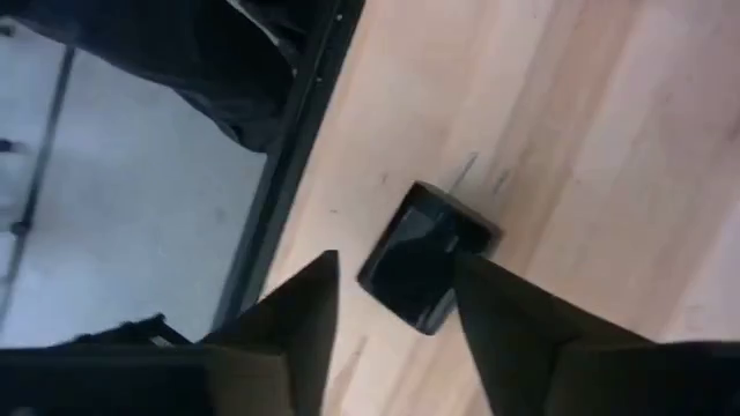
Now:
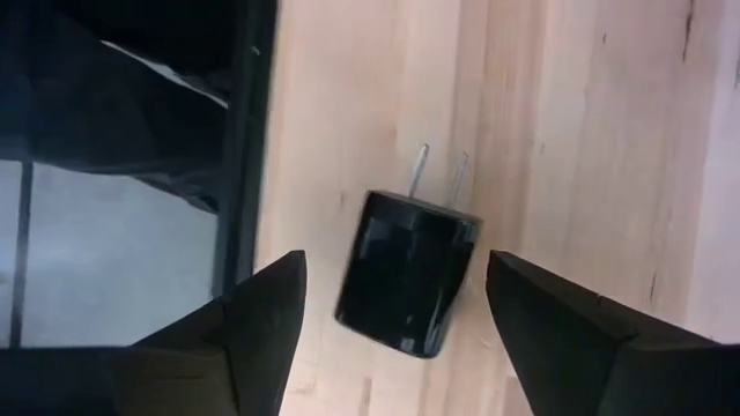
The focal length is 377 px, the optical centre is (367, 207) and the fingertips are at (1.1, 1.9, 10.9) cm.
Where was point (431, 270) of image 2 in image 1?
[449, 264]
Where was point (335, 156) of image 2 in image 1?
[388, 140]
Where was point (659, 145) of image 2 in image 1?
[683, 205]
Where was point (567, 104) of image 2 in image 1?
[611, 149]
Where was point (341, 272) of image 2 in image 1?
[372, 243]
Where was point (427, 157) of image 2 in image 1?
[472, 164]
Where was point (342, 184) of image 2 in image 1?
[388, 167]
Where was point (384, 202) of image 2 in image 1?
[424, 195]
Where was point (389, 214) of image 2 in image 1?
[425, 206]
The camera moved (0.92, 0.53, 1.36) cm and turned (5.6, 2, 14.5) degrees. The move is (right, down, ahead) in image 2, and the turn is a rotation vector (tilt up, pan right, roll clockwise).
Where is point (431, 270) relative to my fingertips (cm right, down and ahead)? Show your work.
Match in image 1: (449, 264)
Lens distortion: small
Without the rotation = (449, 264) rotated by (-5.6, -2, -14.5) degrees = (453, 280)
Disparity in x = 453 − 431 = 22 px
Pixels from centre = 453 − 367 = 86 px
Depth = (focal length × move right − pixels from centre × move ahead) / disparity = (377 × 0.92 − 86 × 1.36) / 22 = (346.84 − 116.96) / 22 = 229.88 / 22 = 10.4 cm
Right of the camera = (x − centre x) × depth / focal length = (431 − 367) × 10.4 / 377 = 1.8 cm
Down from the camera = (y − centre y) × depth / focal length = (270 − 207) × 10.4 / 377 = 1.7 cm
From the fingertips = (right, down, depth) − fingertips = (1.8, 1.7, 10.4) − (1.1, 1.9, 10.9) = (0.7, -0.2, -0.5) cm
Would closing now pinch that exact spot? yes
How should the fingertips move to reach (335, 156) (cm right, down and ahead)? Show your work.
Match in image 1: (388, 140)
Lens distortion: small
Without the rotation = (388, 140) rotated by (-5.6, -2, -14.5) degrees = (362, 176)
Disparity in x = 362 − 335 = 27 px
Pixels from centre = 362 − 367 = -5 px
Depth = (focal length × move right − pixels from centre × move ahead) / disparity = (377 × 0.92 − (-5) × 1.36) / 27 = (346.84 − (-6.8)) / 27 = 353.64 / 27 = 13.1 cm
Right of the camera = (x − centre x) × depth / focal length = (335 − 367) × 13.1 / 377 = -1.1 cm
Down from the camera = (y − centre y) × depth / focal length = (156 − 207) × 13.1 / 377 = -1.8 cm
From the fingertips = (right, down, depth) − fingertips = (-1.1, -1.8, 13.1) − (1.1, 1.9, 10.9) = (-2.2, -3.7, 2.2) cm
Would closing now pinch that exact spot? no
